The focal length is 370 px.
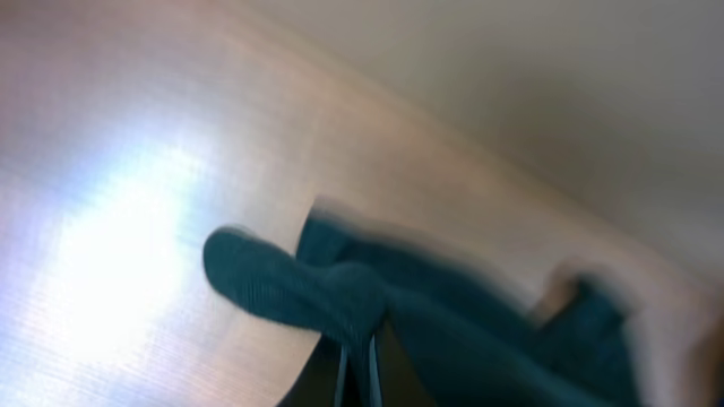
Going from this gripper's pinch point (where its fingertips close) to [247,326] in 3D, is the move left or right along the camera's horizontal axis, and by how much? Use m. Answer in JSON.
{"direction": "left", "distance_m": 0.112}

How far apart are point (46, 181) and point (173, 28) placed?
211mm

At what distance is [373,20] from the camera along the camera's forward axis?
32.8cm

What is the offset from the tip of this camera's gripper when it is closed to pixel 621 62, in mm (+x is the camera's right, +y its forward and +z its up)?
(185, 163, 134)

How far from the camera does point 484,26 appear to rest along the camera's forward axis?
282 millimetres

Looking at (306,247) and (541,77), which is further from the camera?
(306,247)

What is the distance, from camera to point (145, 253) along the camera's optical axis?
0.353 meters

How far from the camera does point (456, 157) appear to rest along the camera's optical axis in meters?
0.470

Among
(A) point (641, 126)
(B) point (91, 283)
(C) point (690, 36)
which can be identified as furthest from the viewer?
(B) point (91, 283)

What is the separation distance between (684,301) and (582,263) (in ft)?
0.580

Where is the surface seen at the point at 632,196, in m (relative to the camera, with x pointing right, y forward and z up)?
(0.288, 0.387, 0.009)

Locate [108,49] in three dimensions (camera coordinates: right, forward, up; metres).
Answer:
(-0.275, 0.393, 0.168)

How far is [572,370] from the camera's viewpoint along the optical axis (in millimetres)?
430

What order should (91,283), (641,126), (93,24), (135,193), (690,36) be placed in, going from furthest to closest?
(93,24), (135,193), (91,283), (641,126), (690,36)

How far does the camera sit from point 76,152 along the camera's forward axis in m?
0.360

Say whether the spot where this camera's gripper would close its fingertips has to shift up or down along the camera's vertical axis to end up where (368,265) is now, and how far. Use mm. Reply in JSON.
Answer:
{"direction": "down", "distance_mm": 33}

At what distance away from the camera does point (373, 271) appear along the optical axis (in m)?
0.399

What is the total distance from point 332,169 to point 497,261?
23.1 centimetres

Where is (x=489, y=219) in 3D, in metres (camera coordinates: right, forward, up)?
(0.159, 0.462, -0.020)

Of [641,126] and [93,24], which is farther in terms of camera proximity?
[93,24]

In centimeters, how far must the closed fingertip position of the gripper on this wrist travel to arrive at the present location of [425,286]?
33.1

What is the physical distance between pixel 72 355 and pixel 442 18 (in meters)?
0.425

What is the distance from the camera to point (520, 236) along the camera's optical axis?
46.8 cm

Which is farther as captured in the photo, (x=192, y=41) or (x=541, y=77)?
(x=192, y=41)

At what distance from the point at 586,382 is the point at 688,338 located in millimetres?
195

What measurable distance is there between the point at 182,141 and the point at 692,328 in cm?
70.1

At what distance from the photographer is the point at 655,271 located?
0.509m
